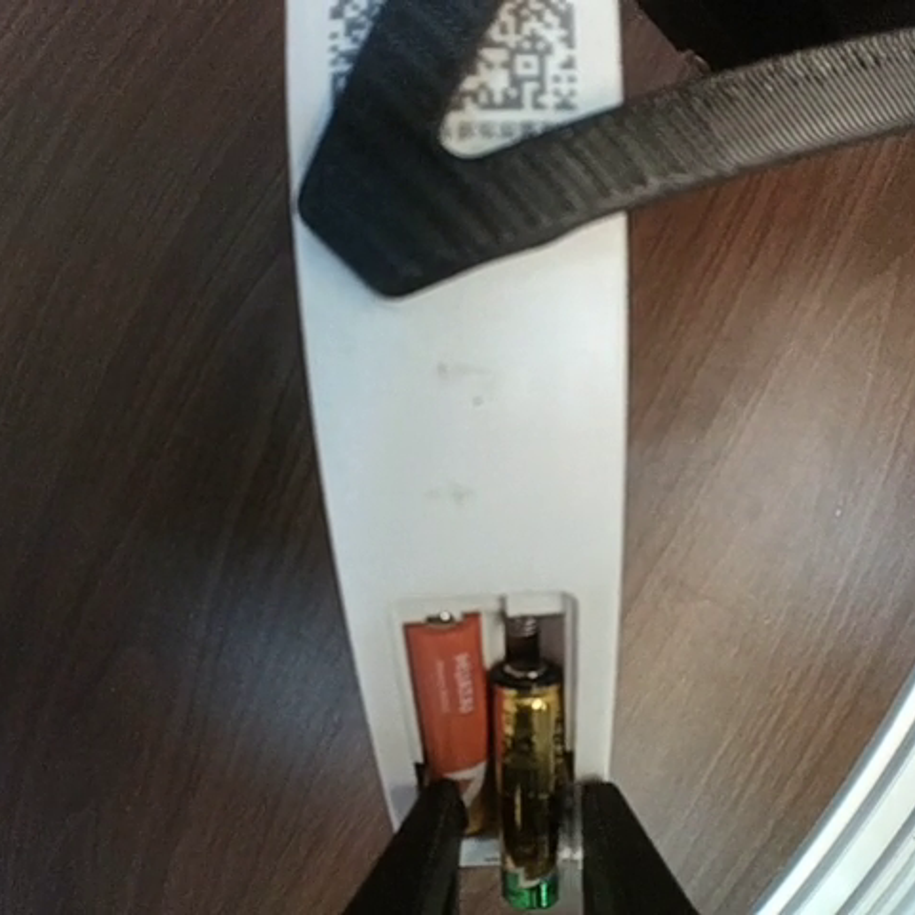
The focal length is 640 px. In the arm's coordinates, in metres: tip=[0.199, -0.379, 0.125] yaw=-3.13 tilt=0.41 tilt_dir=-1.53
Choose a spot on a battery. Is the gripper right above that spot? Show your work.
Battery: pixel (445, 643)
Where the gripper would land: (520, 809)
Offset right in the image ~ -0.010 m
Offset up in the image ~ 0.032 m
Image right, in the arm's axes = (cos(yaw), sin(yaw)) = (cos(-3.13), sin(-3.13)) = (-1.000, -0.012)
Image up, in the arm's axes = (-sin(yaw), cos(yaw)) = (0.012, -1.000)
Move = offset right * image right + offset up * image up = -0.010 * (-1.000, -0.012) + 0.032 * (0.012, -1.000) = (0.010, -0.032) m
Target = tip + move = (0.199, -0.379) + (0.010, -0.032) = (0.209, -0.411) m
Distance to move = sqrt(0.010**2 + (-0.032)**2) = 0.034 m
Lined up (within 0.02 m)? 0.034 >= 0.02, so no
